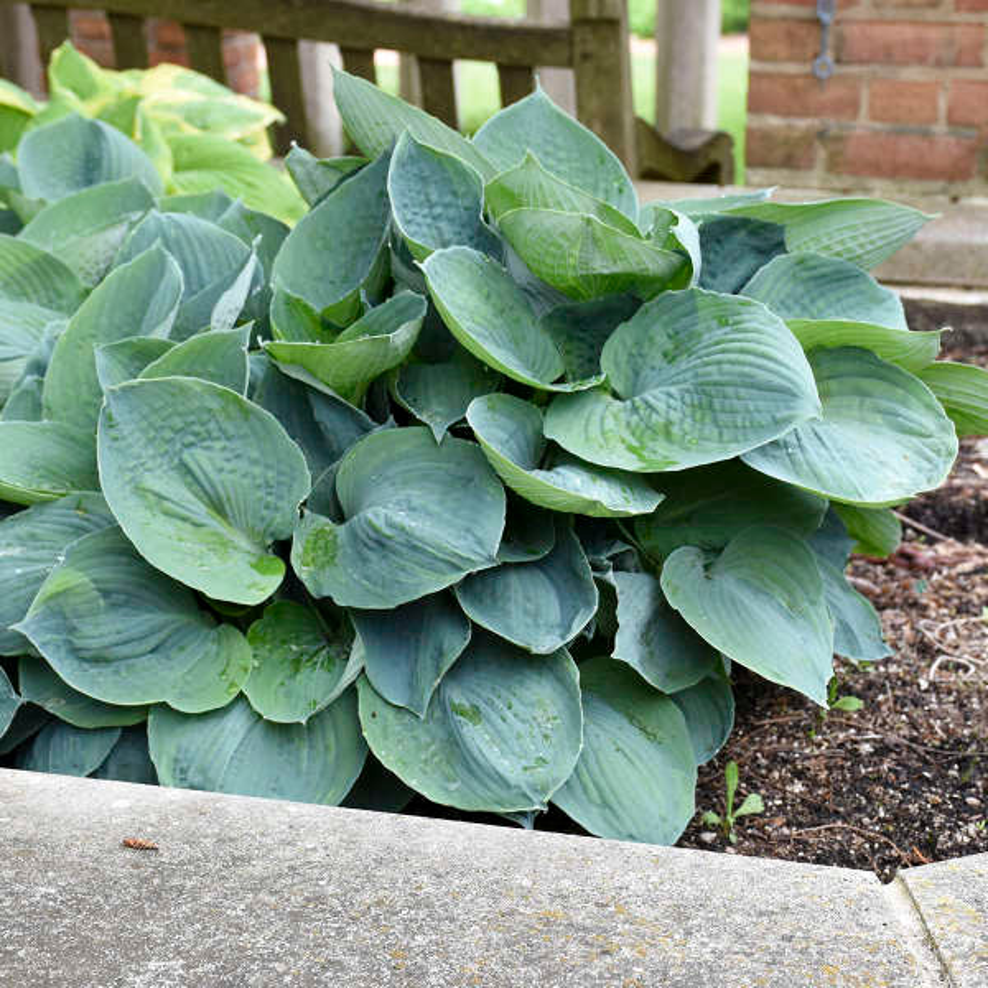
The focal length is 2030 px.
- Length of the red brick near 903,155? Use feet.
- End to end, the red brick near 903,155 spans about 0.6 ft.
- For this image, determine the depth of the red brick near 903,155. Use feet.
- The red brick near 903,155 sits 8.5 ft from the camera.
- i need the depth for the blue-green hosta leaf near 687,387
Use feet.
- The camera depth at the blue-green hosta leaf near 687,387 is 5.7 ft.
